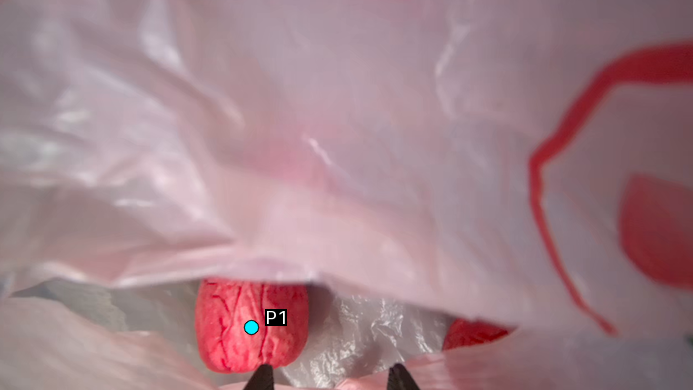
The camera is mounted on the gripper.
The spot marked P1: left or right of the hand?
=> left
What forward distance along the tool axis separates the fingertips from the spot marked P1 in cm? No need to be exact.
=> approximately 4 cm
